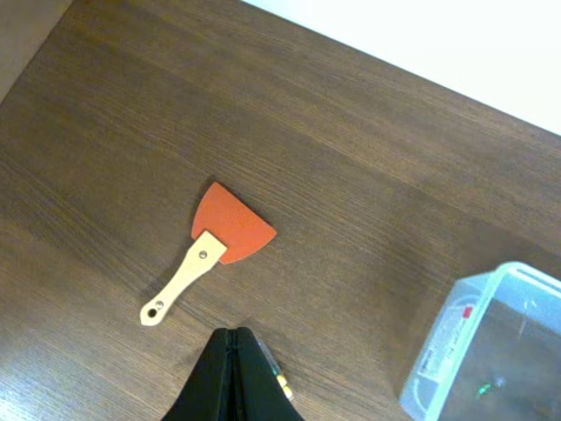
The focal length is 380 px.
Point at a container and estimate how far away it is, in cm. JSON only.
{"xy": [513, 366], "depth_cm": 42.3}
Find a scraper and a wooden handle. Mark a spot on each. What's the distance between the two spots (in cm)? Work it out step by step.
Scraper: at (231, 233), depth ≈ 46.0 cm
Wooden handle: at (207, 248), depth ≈ 45.2 cm
Offset across the image ≈ 3.3 cm
Depth offset = 46.0 - 45.2 = 0.8 cm
Total distance = √(offset across the image² + depth offset²) = √(3.3² + 0.8²) = 3.4 cm
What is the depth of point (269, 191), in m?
0.482
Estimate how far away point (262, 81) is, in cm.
51.9
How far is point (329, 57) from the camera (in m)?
0.523
